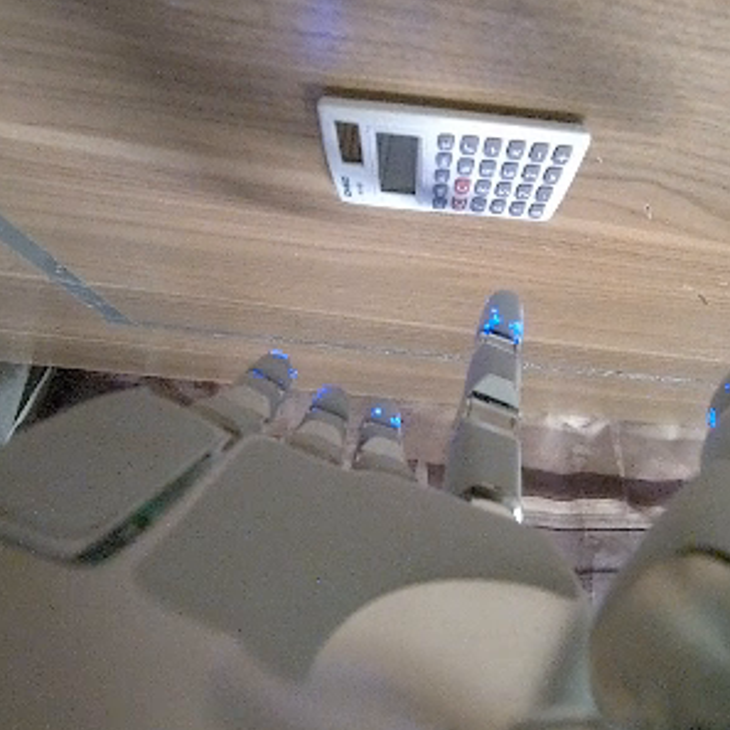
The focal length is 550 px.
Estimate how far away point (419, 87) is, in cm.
15.9
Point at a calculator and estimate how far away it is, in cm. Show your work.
Pixel: (431, 160)
Edge pixels: (326, 148), (572, 174)
Apparent size = √((572 − 326)² + (174 − 148)²) = 247 px
Real size ≈ 8.2 cm
Distance from the camera = focal length × real size / apparent size = 550 × 8.2 / 247 = 18.3 cm
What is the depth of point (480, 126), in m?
0.163
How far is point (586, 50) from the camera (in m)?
0.142
